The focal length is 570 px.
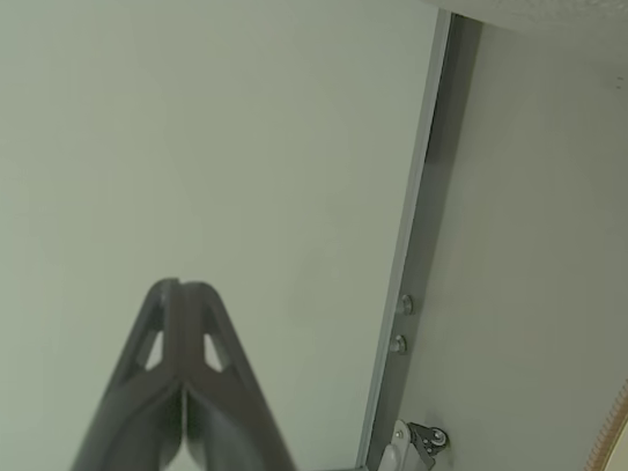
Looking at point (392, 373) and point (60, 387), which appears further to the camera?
point (392, 373)

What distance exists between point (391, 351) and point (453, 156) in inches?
15.39

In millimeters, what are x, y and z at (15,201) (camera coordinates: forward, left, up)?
(754, 428, 50)

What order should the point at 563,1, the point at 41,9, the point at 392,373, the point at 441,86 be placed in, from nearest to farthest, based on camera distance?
the point at 563,1 < the point at 41,9 < the point at 441,86 < the point at 392,373

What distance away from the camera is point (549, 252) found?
77.3 centimetres

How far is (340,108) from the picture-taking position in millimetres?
850

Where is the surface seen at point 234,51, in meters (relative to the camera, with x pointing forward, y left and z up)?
(0.770, 0.107, 0.247)

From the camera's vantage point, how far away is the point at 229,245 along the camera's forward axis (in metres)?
0.891

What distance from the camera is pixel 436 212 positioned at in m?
1.007

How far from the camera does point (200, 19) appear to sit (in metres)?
0.739

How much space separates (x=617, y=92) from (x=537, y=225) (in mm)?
186

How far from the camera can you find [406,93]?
2.850 feet

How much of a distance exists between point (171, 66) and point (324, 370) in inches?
23.62

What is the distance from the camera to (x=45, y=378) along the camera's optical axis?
2.900ft

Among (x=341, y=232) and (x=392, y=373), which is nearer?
(x=341, y=232)

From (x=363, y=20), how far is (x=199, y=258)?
412 millimetres

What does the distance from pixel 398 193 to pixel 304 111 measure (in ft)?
0.676

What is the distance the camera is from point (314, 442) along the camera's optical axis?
112.7 centimetres

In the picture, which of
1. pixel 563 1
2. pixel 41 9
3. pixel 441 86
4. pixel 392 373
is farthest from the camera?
pixel 392 373

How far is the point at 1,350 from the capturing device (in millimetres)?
837

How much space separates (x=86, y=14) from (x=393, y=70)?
42.8 cm

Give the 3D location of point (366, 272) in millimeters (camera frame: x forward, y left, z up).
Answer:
(986, -80, -63)

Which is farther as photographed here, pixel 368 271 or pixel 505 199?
pixel 368 271
